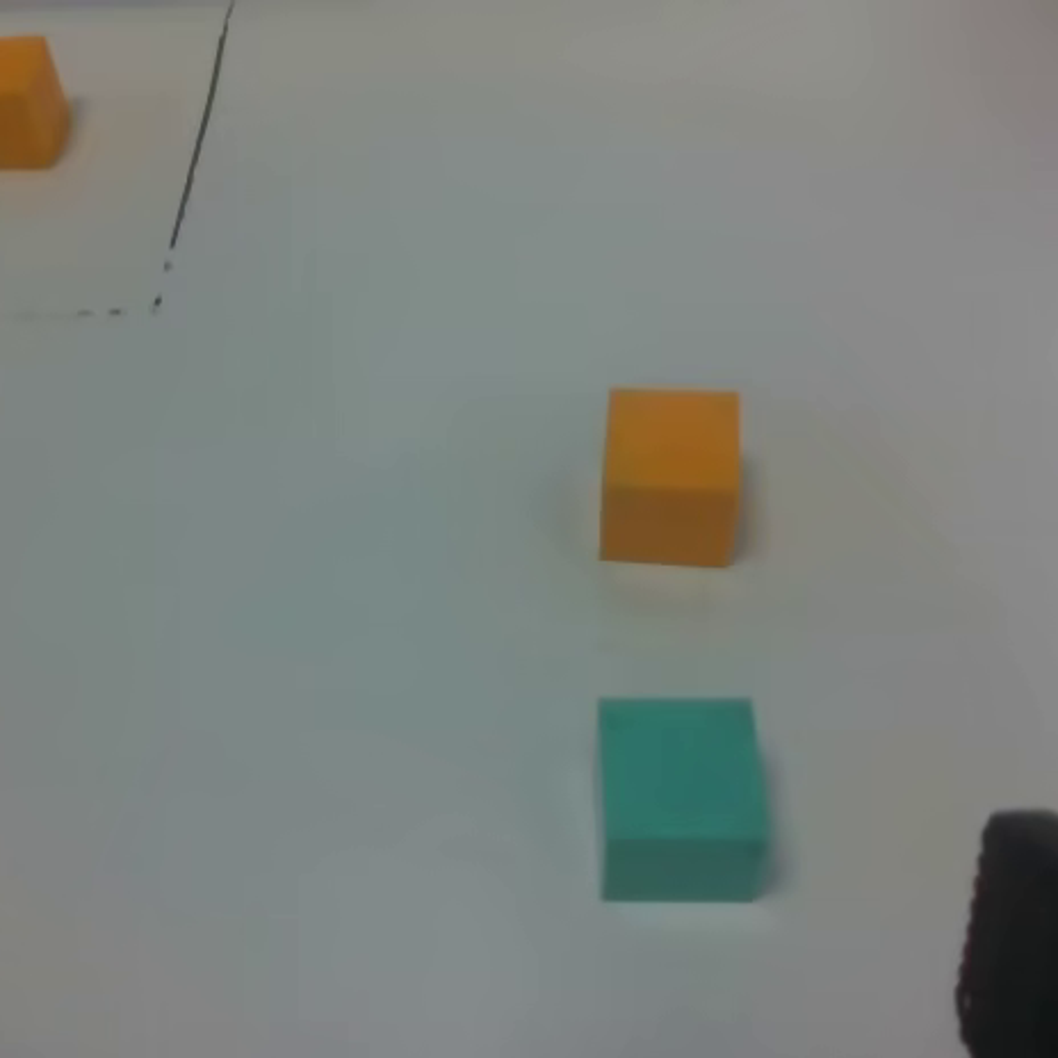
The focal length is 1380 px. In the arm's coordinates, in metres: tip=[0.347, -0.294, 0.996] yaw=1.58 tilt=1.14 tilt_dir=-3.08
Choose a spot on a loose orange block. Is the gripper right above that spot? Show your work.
Loose orange block: at (671, 473)
Spot straight below the gripper: below the image
Gap right in the image ≈ 0.074 m
Gap up in the image ≈ 0.234 m
Image right, in the arm's axes = (cos(yaw), sin(yaw)) = (cos(1.58), sin(1.58)) = (-0.009, 1.000)
Image up, in the arm's axes = (-sin(yaw), cos(yaw)) = (-1.000, -0.009)
Move = gap right * image right + gap up * image up = 0.074 * (-0.009, 1.000) + 0.234 * (-1.000, -0.009) = (-0.235, 0.072) m
Goal = tip + move = (0.347, -0.294) + (-0.235, 0.072) = (0.112, -0.222) m
Length of the move = sqrt((-0.235)^2 + 0.072^2) = 0.246 m
Lined up (within 0.02 m)? 0.246 >= 0.02, so no
